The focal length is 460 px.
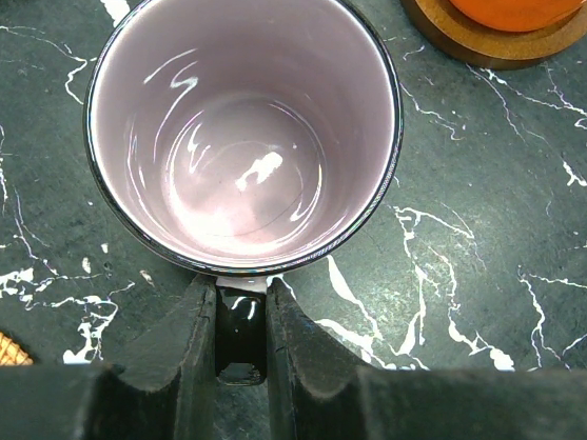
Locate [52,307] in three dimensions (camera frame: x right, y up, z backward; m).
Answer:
(-0.111, -0.041, -0.199)

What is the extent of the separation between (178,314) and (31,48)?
186 millimetres

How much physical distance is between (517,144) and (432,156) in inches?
1.79

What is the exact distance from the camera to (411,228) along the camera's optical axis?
22.9cm

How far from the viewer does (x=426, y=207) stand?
0.758ft

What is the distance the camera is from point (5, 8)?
0.710 ft

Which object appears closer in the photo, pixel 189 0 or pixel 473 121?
pixel 189 0

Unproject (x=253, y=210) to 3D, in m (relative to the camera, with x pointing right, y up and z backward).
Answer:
(-0.015, 0.004, -0.170)

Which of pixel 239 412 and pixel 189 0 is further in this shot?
pixel 239 412

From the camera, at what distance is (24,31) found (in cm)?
21.6

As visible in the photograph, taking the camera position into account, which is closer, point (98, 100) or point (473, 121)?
point (98, 100)

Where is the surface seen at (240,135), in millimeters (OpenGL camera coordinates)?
(-20, 31, -169)

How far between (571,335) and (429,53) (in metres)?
0.157

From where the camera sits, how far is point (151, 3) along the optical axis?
127 mm

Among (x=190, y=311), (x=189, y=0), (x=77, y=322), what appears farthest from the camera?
(x=77, y=322)

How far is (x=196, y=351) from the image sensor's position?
8.3 cm

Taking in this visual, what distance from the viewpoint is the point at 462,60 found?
0.245 m

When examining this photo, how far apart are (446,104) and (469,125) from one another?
1.6 centimetres

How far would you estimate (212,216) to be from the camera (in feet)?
0.546

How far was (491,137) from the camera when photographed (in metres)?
0.242

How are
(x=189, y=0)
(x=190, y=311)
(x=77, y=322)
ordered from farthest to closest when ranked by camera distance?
(x=77, y=322) → (x=189, y=0) → (x=190, y=311)

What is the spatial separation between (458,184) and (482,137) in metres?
0.028

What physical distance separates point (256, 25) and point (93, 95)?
2.18 inches
